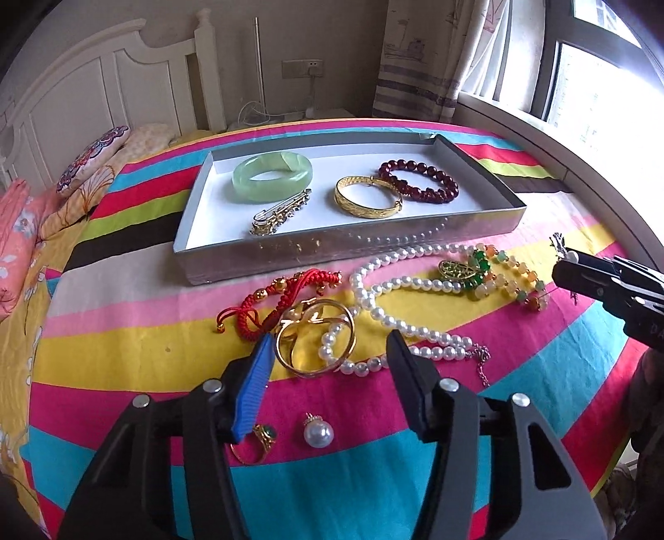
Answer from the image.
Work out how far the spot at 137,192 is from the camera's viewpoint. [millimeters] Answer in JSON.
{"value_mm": 253}

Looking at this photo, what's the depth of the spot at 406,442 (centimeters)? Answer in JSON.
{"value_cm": 10.1}

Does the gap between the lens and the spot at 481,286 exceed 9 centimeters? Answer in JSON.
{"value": true}

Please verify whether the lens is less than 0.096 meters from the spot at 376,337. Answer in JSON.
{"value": false}

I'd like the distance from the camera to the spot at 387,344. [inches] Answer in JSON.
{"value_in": 4.5}

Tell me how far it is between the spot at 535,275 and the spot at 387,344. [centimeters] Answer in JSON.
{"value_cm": 14.9}

